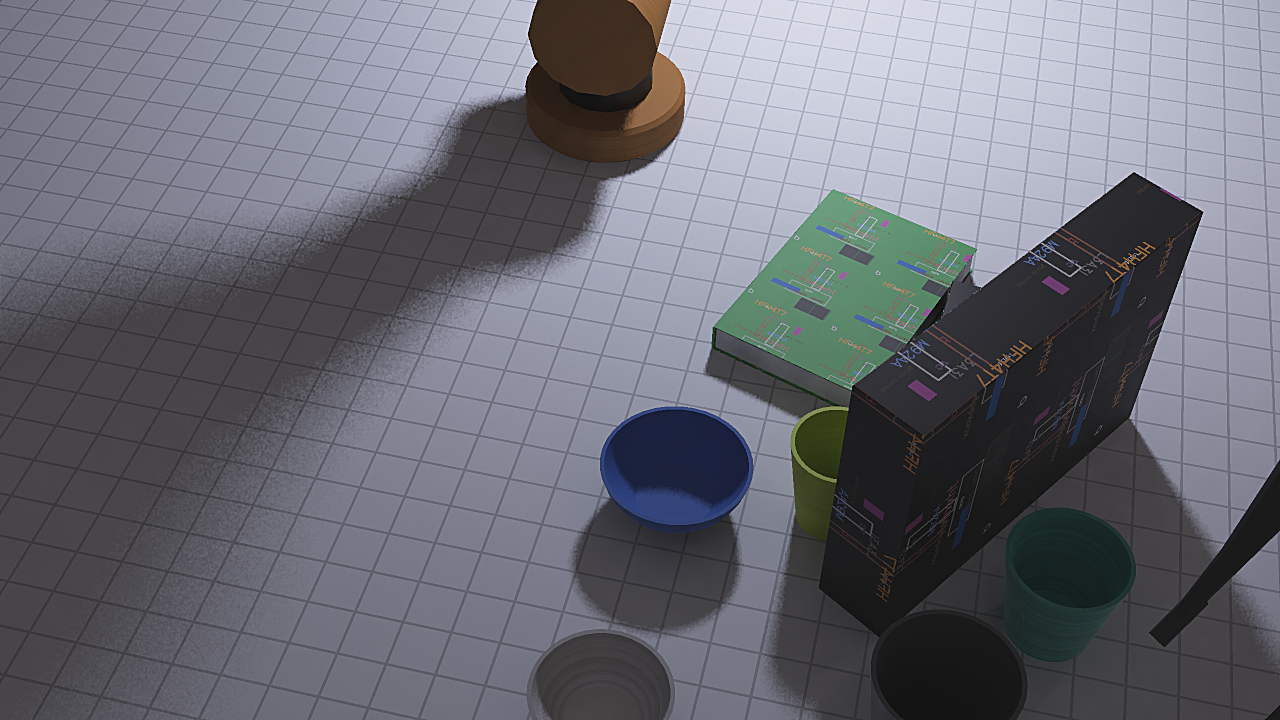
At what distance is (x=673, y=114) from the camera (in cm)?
141.1

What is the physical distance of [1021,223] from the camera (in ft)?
4.49

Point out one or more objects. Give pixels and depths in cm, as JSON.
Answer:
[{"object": "bowl", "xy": [676, 468], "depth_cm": 117.5}, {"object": "box", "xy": [1000, 400], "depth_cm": 99.1}]

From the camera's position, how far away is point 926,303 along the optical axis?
1.27 meters

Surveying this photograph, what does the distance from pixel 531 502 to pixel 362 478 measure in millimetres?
124

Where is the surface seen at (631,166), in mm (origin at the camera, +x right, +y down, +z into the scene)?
(-7, -168, 1411)

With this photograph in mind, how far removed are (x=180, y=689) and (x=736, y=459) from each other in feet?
1.33

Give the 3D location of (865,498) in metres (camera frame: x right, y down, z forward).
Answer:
(0.140, 0.086, 1.011)

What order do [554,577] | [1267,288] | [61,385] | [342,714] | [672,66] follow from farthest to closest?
[672,66], [1267,288], [61,385], [554,577], [342,714]

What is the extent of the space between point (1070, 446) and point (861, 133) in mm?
409

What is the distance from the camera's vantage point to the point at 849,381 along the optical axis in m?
1.21

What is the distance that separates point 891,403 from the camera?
950 mm

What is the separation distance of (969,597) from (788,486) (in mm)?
151

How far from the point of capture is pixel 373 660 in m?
1.06

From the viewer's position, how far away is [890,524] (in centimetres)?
100.5

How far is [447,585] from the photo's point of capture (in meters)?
1.11

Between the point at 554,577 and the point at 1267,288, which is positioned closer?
the point at 554,577

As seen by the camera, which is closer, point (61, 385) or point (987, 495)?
point (987, 495)
